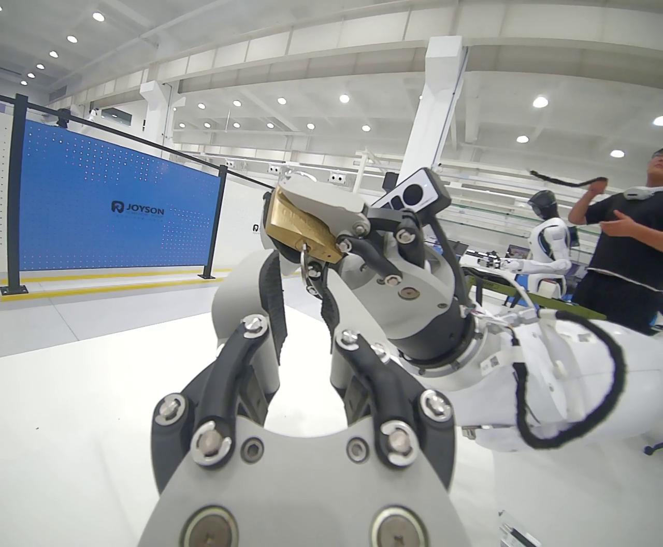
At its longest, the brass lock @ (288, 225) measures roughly forty-seven millimetres.
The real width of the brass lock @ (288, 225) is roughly twenty-two millimetres.
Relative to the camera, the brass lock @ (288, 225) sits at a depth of one hundred twenty-five millimetres.
